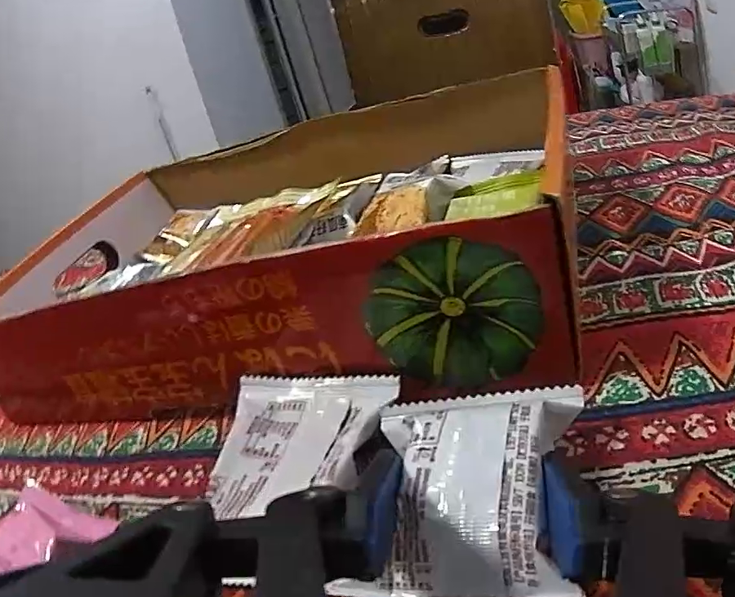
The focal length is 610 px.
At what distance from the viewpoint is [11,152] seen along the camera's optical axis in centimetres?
295.5

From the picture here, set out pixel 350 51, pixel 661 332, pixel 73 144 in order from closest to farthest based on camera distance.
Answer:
pixel 661 332
pixel 350 51
pixel 73 144

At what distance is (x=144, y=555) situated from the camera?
83mm

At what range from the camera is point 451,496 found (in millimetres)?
128

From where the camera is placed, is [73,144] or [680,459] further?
[73,144]

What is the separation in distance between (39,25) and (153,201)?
9.491 feet

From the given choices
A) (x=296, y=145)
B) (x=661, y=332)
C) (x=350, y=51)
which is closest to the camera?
(x=661, y=332)

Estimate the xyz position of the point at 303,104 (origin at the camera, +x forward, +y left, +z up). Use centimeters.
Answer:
(380.2, 44.3, 125.2)

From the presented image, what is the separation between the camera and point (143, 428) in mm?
269

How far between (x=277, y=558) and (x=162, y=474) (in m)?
0.18

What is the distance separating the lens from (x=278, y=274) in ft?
0.67

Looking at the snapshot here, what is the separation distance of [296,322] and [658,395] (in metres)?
0.13

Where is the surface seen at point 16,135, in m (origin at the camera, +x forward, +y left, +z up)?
(2.892, 1.983, 0.897)

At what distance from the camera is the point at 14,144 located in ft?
9.58

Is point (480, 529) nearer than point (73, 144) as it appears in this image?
Yes

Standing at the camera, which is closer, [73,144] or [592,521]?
[592,521]

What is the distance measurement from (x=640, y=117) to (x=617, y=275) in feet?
0.83

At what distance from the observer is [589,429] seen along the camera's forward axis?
0.18m

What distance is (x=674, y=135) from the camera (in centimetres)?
38.1

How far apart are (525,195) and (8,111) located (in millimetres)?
3427

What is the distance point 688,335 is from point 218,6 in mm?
3153

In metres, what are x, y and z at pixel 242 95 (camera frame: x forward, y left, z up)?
(3.010, 0.674, 1.050)

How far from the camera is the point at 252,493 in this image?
0.18m
